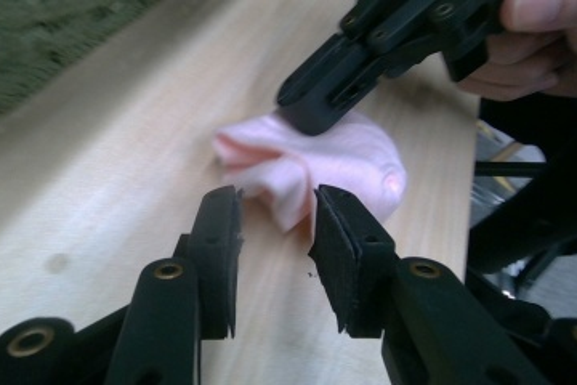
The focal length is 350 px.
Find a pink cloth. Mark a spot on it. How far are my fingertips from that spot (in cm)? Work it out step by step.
Where the fingertips would meet: pixel (273, 215), depth ≈ 11.4 cm
Pink cloth: pixel (279, 162), depth ≈ 11.8 cm
Ahead = object depth - fingertip depth = 11.8 - 11.4 = 0.4 cm
Right of the fingertips ≈ 0.2 cm
Down from the fingertips ≈ -1.7 cm
Distance = sqrt(ahead^2 + right^2 + down^2) = sqrt(0.4^2 + 0.2^2 + (-1.7)^2) = 1.8 cm
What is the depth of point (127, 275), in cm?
11.4
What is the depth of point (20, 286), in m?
0.102
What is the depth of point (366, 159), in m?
0.127
